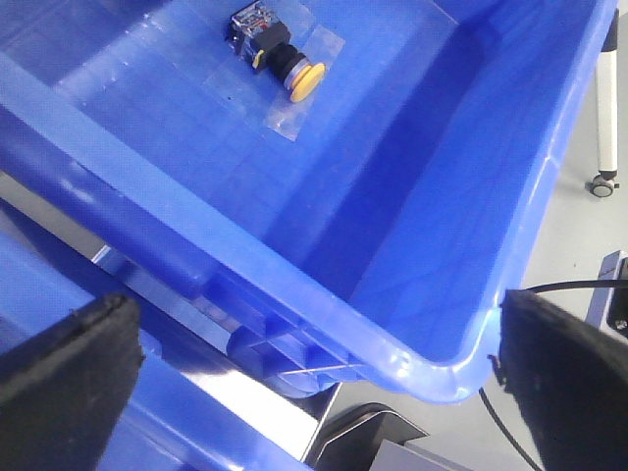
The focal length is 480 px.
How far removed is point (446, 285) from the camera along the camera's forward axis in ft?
0.795

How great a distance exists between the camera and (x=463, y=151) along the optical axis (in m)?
0.369

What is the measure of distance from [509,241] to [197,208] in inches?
5.60

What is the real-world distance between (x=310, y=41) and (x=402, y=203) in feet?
0.564

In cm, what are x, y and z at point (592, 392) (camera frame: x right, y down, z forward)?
(4.1, 2.7, 7.2)

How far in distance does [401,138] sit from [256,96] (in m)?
0.138

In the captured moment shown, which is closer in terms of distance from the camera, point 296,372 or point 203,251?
point 203,251

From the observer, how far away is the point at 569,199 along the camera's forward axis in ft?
5.373

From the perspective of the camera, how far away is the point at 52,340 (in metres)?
0.072

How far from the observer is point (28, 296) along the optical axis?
14.6 centimetres

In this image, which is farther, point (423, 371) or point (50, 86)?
point (50, 86)

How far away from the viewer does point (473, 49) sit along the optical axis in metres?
0.517

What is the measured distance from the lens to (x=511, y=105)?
1.127 feet

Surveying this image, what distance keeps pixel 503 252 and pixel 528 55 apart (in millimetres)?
239

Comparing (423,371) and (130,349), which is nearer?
(130,349)

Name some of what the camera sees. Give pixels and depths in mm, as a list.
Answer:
- yellow button (294, 71): 399 mm

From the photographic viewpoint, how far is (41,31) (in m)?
0.330

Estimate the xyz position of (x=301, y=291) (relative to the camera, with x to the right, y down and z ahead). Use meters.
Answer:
(-0.005, 0.029, 0.176)
